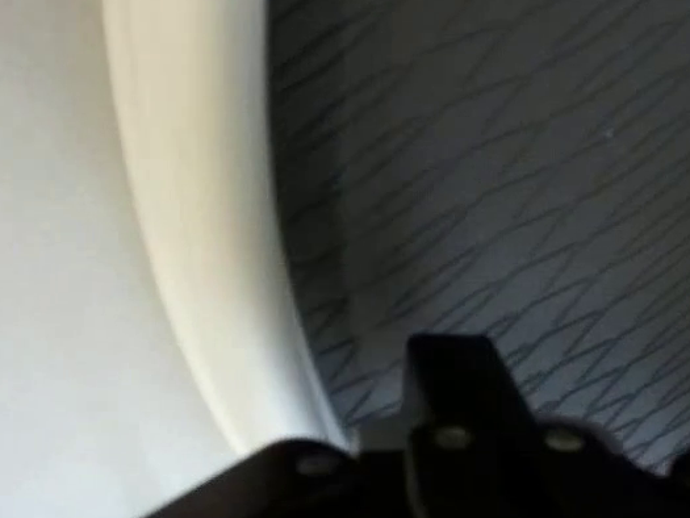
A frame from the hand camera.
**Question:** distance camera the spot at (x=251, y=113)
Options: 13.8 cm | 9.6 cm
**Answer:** 13.8 cm

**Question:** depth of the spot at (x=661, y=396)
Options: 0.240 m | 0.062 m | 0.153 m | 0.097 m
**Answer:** 0.240 m

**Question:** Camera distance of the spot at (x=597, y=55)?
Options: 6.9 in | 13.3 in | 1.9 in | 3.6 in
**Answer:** 6.9 in

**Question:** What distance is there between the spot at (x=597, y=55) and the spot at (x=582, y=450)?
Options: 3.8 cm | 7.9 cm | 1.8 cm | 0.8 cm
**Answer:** 7.9 cm

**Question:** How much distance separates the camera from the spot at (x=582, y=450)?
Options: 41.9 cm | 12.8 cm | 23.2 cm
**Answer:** 12.8 cm

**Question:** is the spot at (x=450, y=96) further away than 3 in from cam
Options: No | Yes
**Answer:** Yes

